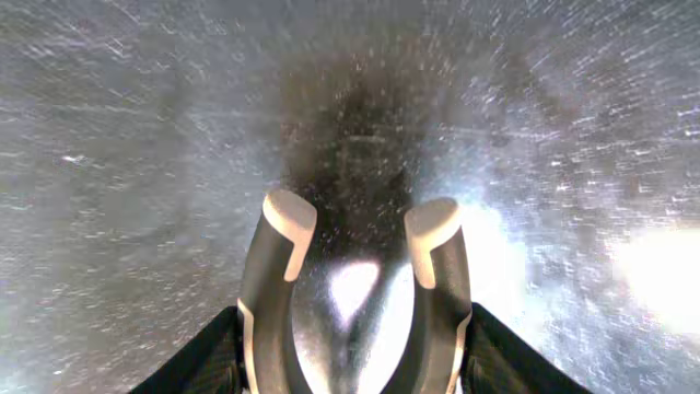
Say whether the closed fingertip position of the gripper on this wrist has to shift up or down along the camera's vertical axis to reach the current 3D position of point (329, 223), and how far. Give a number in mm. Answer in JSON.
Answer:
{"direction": "up", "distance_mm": 26}

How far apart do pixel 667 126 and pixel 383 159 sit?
97 millimetres

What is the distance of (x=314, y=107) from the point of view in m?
0.12

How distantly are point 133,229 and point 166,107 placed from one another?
48mm

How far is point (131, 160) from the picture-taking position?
0.13 metres

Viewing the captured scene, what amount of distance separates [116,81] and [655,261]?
0.676 feet

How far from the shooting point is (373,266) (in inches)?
5.30

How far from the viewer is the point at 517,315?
0.14m

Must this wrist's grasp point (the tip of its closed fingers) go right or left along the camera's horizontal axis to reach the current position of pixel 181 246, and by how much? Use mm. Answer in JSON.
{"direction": "left", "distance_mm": 62}

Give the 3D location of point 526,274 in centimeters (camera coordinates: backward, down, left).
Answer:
(-13.4, 2.9, -7.0)

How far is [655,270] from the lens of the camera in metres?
0.13

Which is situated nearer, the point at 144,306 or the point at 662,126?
the point at 662,126

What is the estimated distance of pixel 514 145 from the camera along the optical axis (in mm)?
123

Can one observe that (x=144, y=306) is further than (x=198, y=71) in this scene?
Yes

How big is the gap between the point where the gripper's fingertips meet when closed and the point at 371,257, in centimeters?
4.1

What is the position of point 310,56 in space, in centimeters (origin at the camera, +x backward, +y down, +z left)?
(-11.8, -4.7, 1.1)

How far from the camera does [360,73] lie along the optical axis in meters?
0.12

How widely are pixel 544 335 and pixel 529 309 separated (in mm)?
13

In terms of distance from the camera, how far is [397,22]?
0.12 metres

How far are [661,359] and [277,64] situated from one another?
7.32 inches

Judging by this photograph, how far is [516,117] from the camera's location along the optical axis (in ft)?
0.40

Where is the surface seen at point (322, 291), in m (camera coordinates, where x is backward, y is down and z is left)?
(-0.138, 0.036, 0.008)

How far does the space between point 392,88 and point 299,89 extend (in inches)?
1.24

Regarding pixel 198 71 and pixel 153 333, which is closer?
pixel 198 71

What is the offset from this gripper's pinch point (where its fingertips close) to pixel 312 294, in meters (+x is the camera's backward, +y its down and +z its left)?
(-0.042, 0.002, 0.012)
